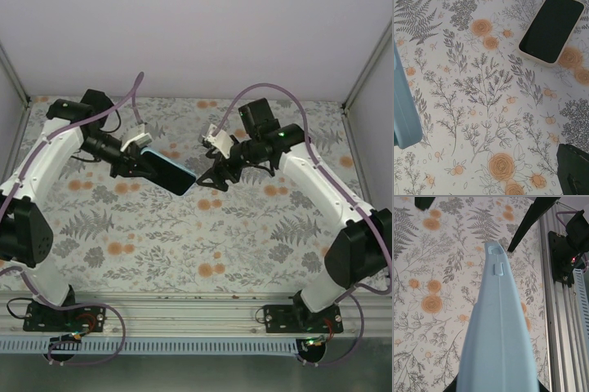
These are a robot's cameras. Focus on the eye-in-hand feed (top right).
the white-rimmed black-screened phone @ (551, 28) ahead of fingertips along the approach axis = 11.6 inches.
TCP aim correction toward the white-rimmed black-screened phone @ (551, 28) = 5.5 inches to the right; 0.9 inches up.
